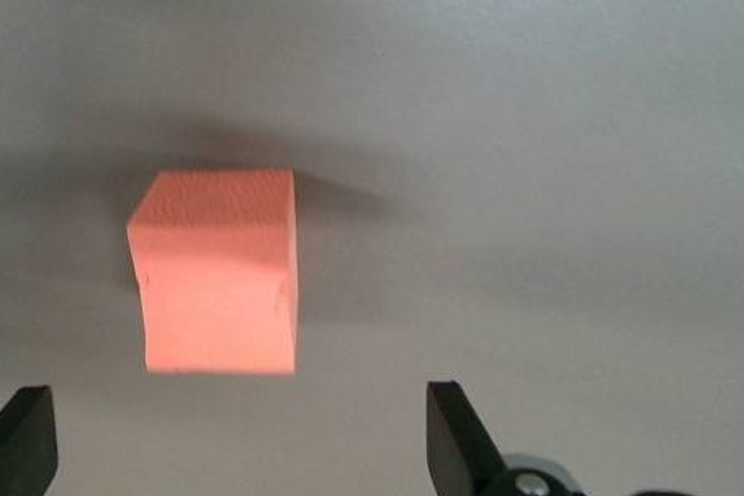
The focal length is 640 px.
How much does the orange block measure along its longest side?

84 millimeters

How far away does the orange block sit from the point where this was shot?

233 millimeters

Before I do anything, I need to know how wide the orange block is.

60 millimeters

